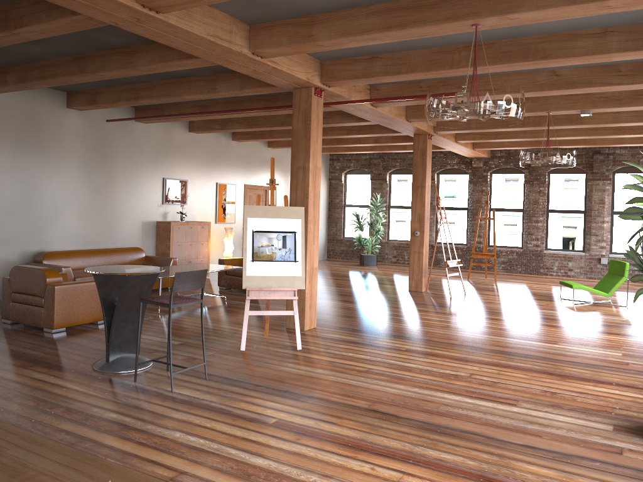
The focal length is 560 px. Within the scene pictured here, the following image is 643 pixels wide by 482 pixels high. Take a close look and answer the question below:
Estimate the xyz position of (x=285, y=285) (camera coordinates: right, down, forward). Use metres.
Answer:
(-0.40, 0.79, 6.19)

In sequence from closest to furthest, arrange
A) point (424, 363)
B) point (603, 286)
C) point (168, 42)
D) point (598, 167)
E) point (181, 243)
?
point (168, 42), point (424, 363), point (603, 286), point (181, 243), point (598, 167)

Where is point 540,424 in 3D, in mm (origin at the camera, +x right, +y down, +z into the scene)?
(1622, 1548, 4112)

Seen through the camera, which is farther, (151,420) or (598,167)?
(598,167)

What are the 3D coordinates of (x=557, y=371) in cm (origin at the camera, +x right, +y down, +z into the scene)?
(236, 156, 556)

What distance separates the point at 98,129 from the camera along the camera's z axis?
996cm

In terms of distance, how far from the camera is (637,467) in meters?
3.44

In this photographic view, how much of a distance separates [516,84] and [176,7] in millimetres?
4577

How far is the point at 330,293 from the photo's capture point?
10.3 metres

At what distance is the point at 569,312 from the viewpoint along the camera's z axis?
9016 millimetres

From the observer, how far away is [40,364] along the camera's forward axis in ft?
17.2

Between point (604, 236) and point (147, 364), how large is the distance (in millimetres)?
12004

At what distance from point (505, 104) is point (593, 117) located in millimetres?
6051

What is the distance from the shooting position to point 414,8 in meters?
4.79

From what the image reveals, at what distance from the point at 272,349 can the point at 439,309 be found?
3.75 m

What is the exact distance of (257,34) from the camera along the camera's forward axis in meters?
5.61

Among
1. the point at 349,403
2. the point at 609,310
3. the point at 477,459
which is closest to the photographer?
the point at 477,459

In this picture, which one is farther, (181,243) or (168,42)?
(181,243)

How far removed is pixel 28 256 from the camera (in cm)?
889

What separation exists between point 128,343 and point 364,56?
4.13 metres

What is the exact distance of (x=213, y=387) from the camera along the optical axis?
472cm

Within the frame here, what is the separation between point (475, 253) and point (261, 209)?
8.06m

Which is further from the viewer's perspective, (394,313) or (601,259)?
(601,259)
